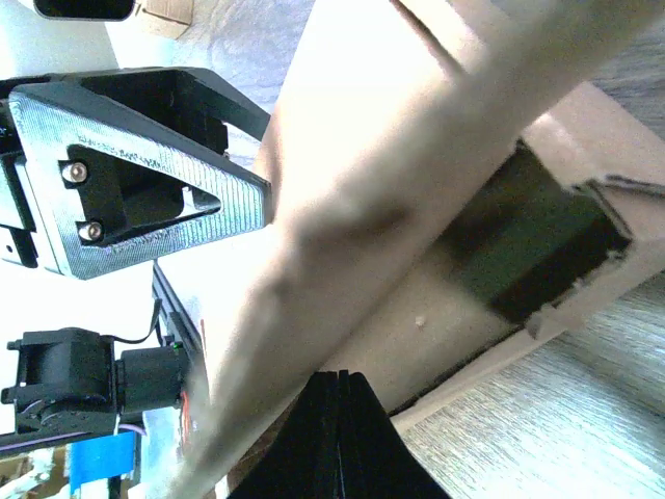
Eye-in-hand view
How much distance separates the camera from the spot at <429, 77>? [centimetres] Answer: 7.8 centimetres.
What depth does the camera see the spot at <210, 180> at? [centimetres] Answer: 12.7 centimetres.
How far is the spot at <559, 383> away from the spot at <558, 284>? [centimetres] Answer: 2.6 centimetres.
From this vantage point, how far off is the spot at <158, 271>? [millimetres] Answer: 632 millimetres.
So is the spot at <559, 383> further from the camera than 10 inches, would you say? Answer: No.
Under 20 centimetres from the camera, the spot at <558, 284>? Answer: Yes.
